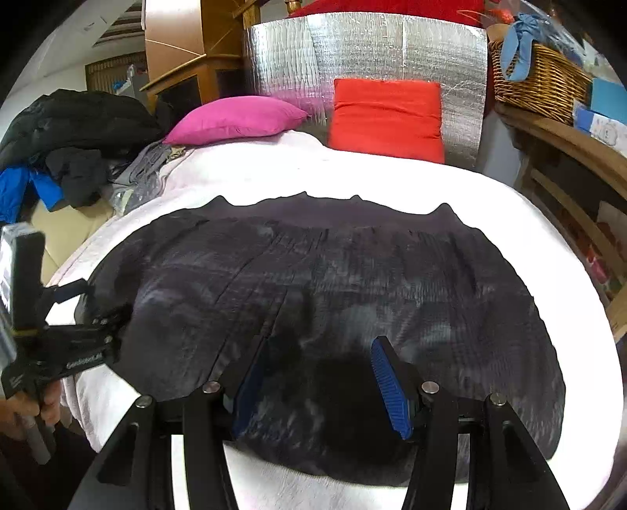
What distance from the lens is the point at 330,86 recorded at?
744 mm

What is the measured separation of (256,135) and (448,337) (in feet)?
2.041

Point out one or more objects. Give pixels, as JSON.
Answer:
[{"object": "wicker basket", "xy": [537, 82]}]

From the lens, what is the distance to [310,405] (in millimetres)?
122

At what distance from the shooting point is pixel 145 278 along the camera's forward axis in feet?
0.689

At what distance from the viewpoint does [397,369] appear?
0.284 feet

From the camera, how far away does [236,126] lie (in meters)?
0.513

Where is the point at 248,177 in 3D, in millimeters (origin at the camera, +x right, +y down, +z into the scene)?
(-177, -255, 564)

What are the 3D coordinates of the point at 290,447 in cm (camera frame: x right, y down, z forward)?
(-1.6, 9.7, 11.3)

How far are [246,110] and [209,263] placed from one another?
0.553m

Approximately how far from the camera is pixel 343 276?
18.1 centimetres

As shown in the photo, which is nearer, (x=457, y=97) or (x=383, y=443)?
(x=383, y=443)

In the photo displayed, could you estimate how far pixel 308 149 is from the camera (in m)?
0.588

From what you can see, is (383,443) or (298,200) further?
(298,200)

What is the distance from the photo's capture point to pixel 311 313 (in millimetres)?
161

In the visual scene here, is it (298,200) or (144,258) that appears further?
(298,200)

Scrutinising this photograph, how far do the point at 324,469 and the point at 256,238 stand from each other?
207 millimetres

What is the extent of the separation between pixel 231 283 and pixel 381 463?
16.4cm
